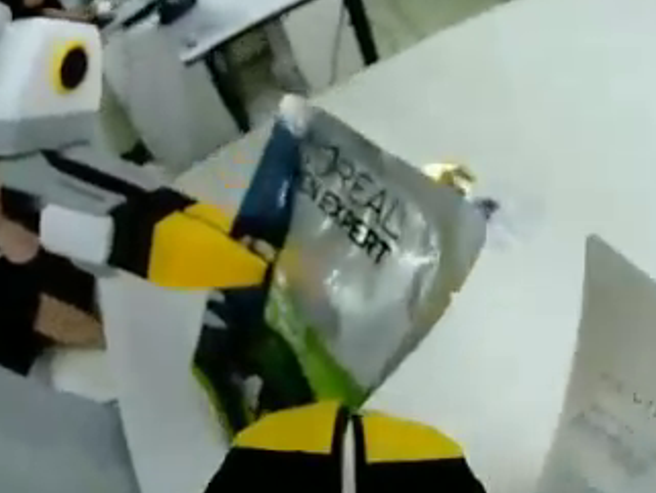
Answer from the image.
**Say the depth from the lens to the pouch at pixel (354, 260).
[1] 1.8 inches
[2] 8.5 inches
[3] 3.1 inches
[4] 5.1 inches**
[4] 5.1 inches

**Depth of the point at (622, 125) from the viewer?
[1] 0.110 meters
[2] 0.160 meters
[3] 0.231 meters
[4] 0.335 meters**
[4] 0.335 meters

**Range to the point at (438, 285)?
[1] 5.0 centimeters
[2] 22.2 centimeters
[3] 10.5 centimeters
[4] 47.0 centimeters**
[3] 10.5 centimeters

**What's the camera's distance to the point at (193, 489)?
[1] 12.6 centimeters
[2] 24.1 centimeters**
[2] 24.1 centimeters

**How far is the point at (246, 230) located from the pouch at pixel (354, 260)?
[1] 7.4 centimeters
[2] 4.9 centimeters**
[1] 7.4 centimeters

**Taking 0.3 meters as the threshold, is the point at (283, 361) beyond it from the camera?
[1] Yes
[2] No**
[2] No

